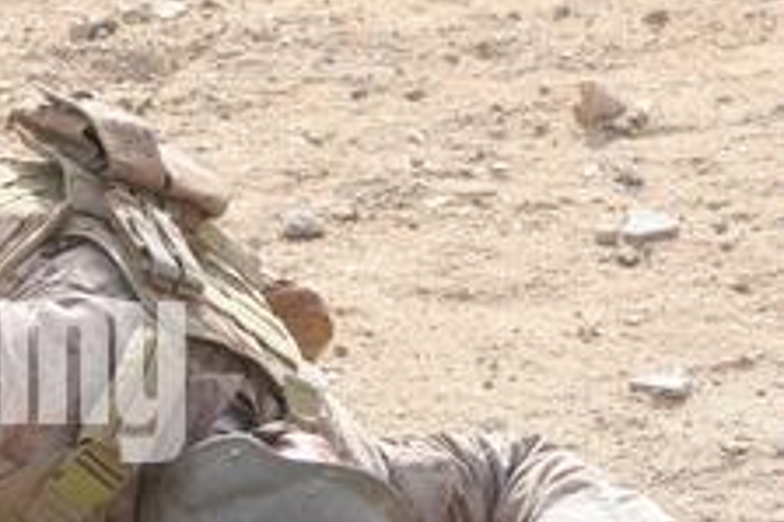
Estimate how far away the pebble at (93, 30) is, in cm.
1434.4
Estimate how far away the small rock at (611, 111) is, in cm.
1351.6
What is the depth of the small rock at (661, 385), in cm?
1139.1
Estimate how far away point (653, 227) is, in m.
12.547
